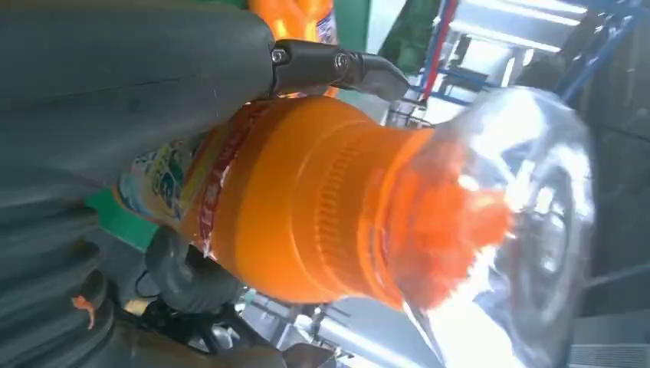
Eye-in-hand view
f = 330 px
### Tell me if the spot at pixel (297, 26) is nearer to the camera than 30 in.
yes

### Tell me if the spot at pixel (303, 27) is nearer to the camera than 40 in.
yes

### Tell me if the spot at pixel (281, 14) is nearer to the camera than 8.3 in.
no

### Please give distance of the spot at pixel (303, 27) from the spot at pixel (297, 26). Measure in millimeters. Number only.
15

